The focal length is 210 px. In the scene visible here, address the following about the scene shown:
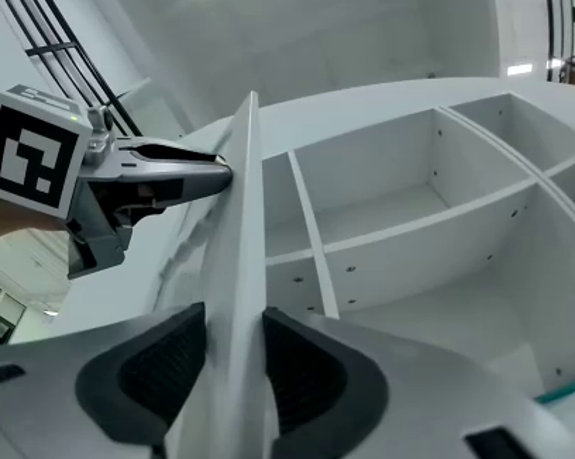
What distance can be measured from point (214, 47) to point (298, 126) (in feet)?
13.260

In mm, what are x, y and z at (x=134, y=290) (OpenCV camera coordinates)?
(-608, 272, 716)

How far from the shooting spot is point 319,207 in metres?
0.688

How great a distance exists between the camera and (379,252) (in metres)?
0.320

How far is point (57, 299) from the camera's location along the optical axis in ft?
8.749

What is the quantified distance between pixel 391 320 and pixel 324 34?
5.258 m

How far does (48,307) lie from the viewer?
277.9 centimetres

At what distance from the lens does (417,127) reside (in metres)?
0.509

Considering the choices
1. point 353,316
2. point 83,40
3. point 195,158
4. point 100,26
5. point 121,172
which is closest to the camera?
point 121,172

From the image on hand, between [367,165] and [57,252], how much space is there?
128.45 inches

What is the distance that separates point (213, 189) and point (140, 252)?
3.175ft

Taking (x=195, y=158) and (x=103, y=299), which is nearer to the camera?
(x=195, y=158)

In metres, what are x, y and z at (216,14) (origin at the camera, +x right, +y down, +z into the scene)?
(-1.142, -4.284, 2.849)

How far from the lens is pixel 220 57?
352.0 centimetres

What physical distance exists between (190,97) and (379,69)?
168.43 inches

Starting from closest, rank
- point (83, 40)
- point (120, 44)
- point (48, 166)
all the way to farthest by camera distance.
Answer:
point (48, 166) → point (83, 40) → point (120, 44)

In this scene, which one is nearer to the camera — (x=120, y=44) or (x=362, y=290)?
(x=362, y=290)

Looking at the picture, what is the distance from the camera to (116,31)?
1.788m

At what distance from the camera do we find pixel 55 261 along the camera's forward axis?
1.801 m

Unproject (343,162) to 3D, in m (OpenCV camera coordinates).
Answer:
(0.155, -0.177, 0.569)

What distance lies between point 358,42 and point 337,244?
5.430m

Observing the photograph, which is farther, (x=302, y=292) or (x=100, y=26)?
(x=100, y=26)

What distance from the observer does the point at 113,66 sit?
1826mm
